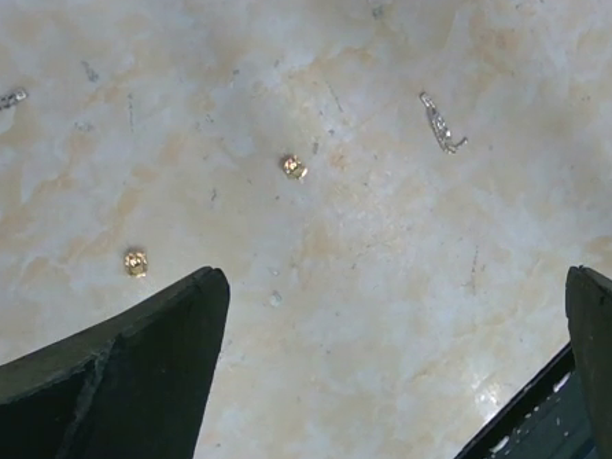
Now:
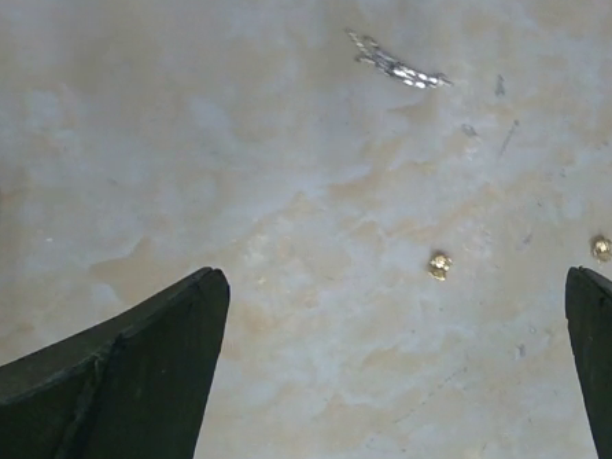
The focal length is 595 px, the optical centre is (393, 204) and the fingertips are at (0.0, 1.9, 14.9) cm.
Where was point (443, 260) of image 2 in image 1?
[135, 256]
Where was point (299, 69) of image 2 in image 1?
out of view
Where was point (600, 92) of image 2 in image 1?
[199, 29]
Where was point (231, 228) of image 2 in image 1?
out of view
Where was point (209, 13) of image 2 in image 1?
out of view
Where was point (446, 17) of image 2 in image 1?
out of view
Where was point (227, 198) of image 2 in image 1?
out of view
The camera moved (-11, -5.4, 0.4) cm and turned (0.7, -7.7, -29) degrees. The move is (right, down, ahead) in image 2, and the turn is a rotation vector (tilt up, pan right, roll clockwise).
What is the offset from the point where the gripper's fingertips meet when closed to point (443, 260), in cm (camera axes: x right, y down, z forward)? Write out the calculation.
Same point in image 1: (135, 256)
Lens distortion: small
Corrected for the turn = (135, 256) rotated by (-0.7, 7.7, 29) degrees = (227, 154)
Shift in x = 227 - 443 = -216 px
Pixels from centre = 227 - 393 = -166 px
Depth = (focal length · move right - pixels from centre · move ahead) / shift = (595 · (-11) - (-166) · 0.4) / (-216) = (-6545 - (-66.4)) / (-216) = -6478.6 / (-216) = 30.0 cm
Right of the camera = (x - centre x) · depth / focal length = (443 - 393) · 30.0 / 595 = 2.5 cm
Down from the camera = (y - centre y) · depth / focal length = (260 - 204) · 30.0 / 595 = 2.8 cm
Offset = (right, down, depth) - fingertips = (2.5, 2.8, 30.0) - (0.0, 1.9, 14.9) = (2.5, 0.9, 15.1) cm
Between the fingers? no
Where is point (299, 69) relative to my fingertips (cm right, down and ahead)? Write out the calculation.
Same point in image 1: out of view, so can't triangulate
Estimated depth ≈ 26.1 cm
Right of the camera = (x - centre x) · depth / focal length = (299 - 393) · 26.1 / 595 = -4.1 cm
Down from the camera = (y - centre y) · depth / focal length = (69 - 204) · 26.1 / 595 = -5.9 cm
Offset = (right, down, depth) - fingertips = (-4.1, -5.9, 26.1) - (0.0, 1.9, 14.9) = (-4.1, -7.8, 11.2) cm
Between the fingers? no
